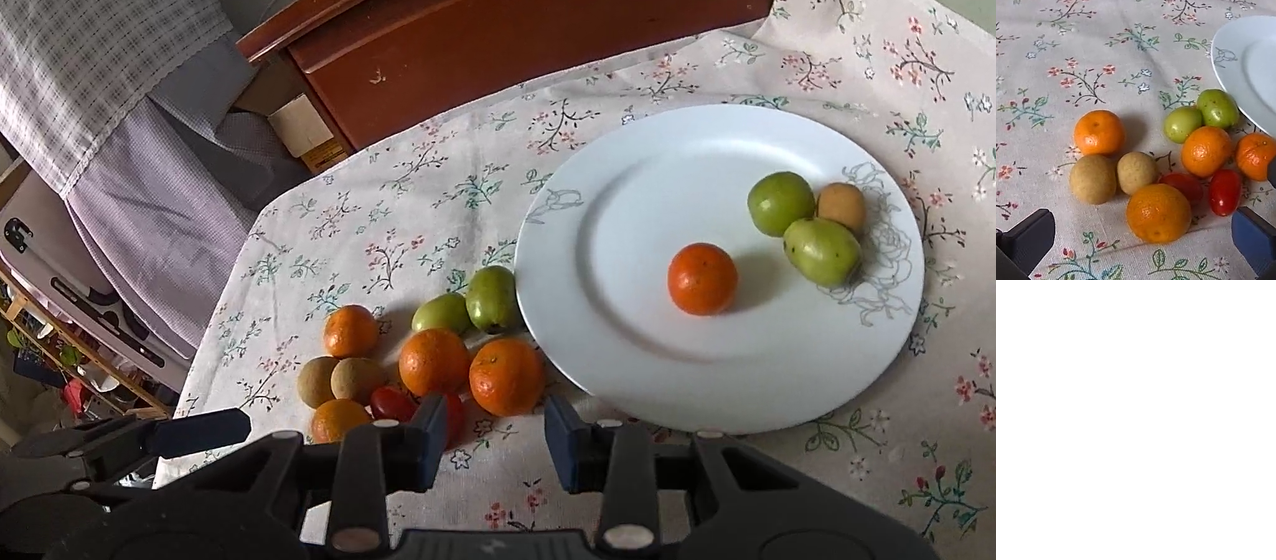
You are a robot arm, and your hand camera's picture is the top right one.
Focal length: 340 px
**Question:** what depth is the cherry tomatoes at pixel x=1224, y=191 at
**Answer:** 19.8 centimeters

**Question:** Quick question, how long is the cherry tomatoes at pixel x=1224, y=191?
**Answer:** 3.0 centimeters

